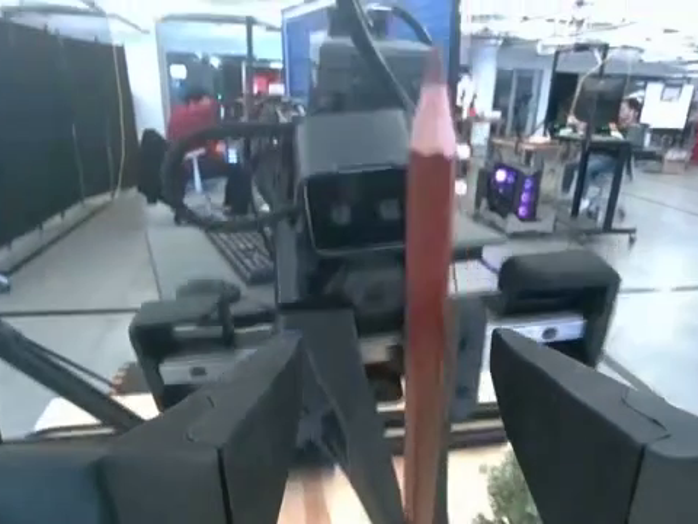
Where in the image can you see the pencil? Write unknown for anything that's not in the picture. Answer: (431, 262)
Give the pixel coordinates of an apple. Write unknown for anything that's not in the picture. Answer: unknown
